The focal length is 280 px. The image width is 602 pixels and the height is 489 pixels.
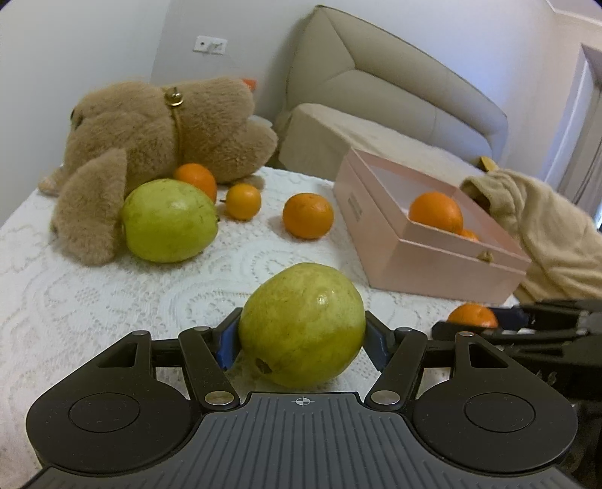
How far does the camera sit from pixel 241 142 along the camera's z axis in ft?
0.869

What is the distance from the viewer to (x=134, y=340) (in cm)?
8.2

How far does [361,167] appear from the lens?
305 mm

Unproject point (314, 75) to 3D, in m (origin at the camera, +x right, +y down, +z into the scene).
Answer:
(0.067, -0.854, 1.199)

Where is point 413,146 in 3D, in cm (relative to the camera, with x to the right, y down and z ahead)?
(47.1, -43.1, 106.1)

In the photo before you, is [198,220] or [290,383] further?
[198,220]

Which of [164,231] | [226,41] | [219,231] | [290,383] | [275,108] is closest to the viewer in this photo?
[290,383]

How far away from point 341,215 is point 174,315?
232 mm

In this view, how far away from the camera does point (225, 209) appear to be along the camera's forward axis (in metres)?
0.265

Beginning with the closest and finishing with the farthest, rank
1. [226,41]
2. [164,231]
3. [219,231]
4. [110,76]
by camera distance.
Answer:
[164,231] < [219,231] < [110,76] < [226,41]

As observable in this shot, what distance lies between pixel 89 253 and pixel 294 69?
4.549 ft

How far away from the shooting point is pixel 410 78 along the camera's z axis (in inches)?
51.21

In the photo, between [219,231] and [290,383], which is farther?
[219,231]

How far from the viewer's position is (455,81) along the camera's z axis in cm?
135.7

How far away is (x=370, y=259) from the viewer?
0.795ft

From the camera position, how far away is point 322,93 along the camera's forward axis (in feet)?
4.106

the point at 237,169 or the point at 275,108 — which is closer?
the point at 237,169

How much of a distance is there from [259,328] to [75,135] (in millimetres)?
223

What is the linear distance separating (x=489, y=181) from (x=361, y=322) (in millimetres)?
382

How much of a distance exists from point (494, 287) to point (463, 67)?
193.4 centimetres

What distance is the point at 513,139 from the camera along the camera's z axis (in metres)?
1.799

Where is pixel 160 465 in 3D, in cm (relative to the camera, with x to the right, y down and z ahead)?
(-2.7, 4.1, 3.7)

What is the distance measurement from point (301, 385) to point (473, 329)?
0.392 ft
